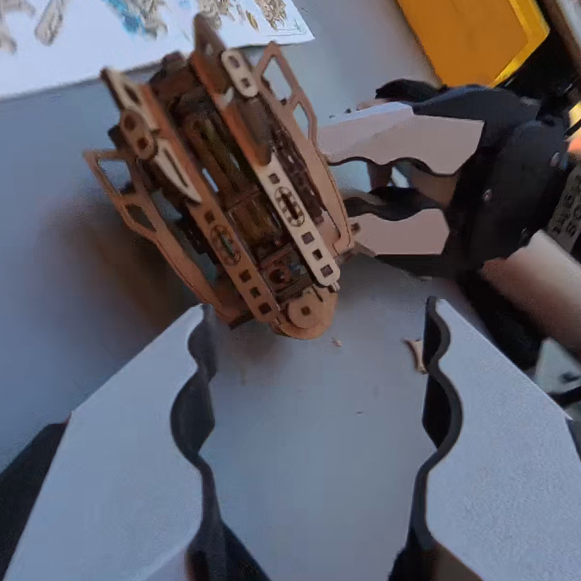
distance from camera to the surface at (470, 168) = 0.27 m.
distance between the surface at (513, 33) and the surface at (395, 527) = 0.54 m.
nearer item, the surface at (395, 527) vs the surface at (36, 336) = The surface at (36, 336).
